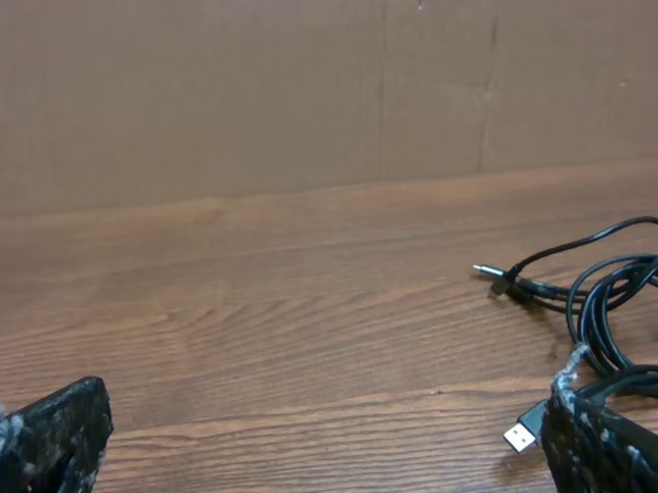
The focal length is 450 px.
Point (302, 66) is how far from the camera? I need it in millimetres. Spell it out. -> five hundred forty-nine millimetres
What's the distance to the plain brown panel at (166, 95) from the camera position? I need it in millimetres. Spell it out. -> five hundred forty-three millimetres
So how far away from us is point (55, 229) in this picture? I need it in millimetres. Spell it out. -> five hundred fifty-one millimetres
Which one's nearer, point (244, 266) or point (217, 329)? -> point (217, 329)
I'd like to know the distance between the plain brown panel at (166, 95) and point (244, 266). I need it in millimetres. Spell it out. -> two hundred fifty millimetres
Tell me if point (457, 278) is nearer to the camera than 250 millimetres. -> no
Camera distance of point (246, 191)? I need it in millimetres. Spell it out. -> six hundred twelve millimetres
